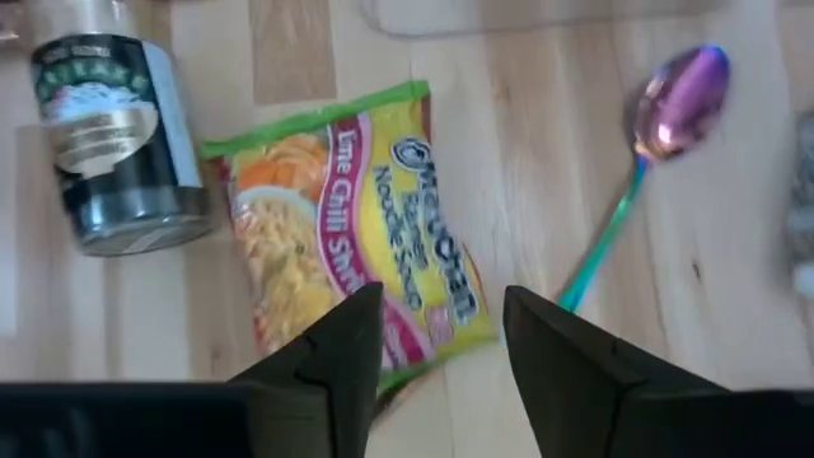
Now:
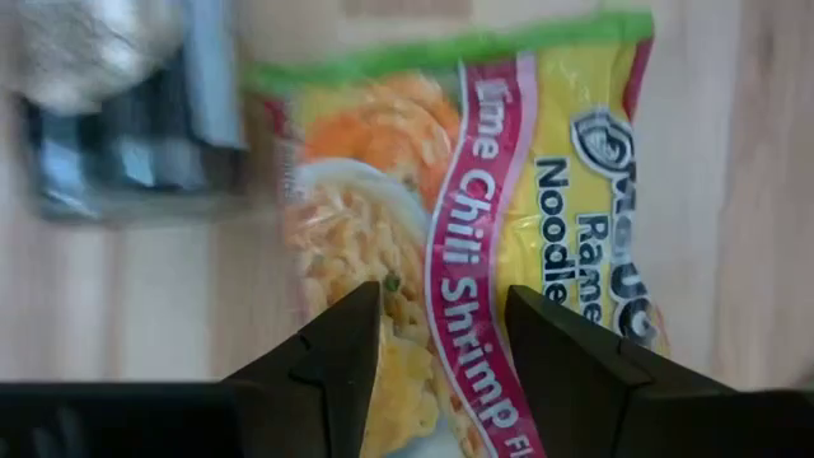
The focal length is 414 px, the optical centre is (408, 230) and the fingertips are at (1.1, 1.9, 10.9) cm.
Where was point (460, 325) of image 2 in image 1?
[342, 267]
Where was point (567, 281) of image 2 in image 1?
[403, 233]
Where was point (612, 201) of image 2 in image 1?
[419, 184]
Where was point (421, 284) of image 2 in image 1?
[316, 246]
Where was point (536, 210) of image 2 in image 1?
[375, 195]
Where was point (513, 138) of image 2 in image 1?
[358, 159]
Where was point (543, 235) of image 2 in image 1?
[382, 208]
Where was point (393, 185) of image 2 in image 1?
[293, 195]
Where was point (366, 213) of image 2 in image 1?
[280, 213]
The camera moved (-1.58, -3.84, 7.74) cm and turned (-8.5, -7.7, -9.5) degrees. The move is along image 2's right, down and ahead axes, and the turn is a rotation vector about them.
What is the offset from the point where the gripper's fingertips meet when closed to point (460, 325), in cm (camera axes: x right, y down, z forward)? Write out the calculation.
Same point in image 1: (342, 267)
Lens distortion: small
Corrected for the turn = (342, 267) rotated by (8.5, 7.7, 9.5) degrees = (398, 199)
Disparity in y = 199 - 325 = -126 px
Pixels from centre = 199 - 230 = -31 px
Depth = (focal length × move down - pixels from centre × move ahead) / disparity = (414 × (-3.84) - (-31) × 7.74) / (-126) = (-1589.76 - (-239.94)) / (-126) = -1349.82 / (-126) = 10.7 cm
Right of the camera = (x - centre x) × depth / focal length = (460 - 408) × 10.7 / 414 = 1.3 cm
Down from the camera = (y - centre y) × depth / focal length = (325 - 230) × 10.7 / 414 = 2.5 cm
Offset = (right, down, depth) - fingertips = (1.3, 2.5, 10.7) - (1.1, 1.9, 10.9) = (0.2, 0.6, -0.2) cm
If I closed now, would that point be between the fingertips? yes
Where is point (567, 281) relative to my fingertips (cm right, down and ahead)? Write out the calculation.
Same point in image 1: (403, 233)
Lens distortion: small
Corrected for the turn = (403, 233) rotated by (8.5, 7.7, 9.5) degrees = (464, 175)
Disparity in y = 175 - 281 = -106 px
Pixels from centre = 175 - 230 = -55 px
Depth = (focal length × move down - pixels from centre × move ahead) / disparity = (414 × (-3.84) - (-55) × 7.74) / (-106) = (-1589.76 - (-425.7)) / (-106) = -1164.06 / (-106) = 11.0 cm
Right of the camera = (x - centre x) × depth / focal length = (567 - 408) × 11.0 / 414 = 4.2 cm
Down from the camera = (y - centre y) × depth / focal length = (281 - 230) × 11.0 / 414 = 1.4 cm
Offset = (right, down, depth) - fingertips = (4.2, 1.4, 11.0) - (1.1, 1.9, 10.9) = (3.1, -0.5, 0.1) cm
If I closed now, would that point be between the fingertips? maybe
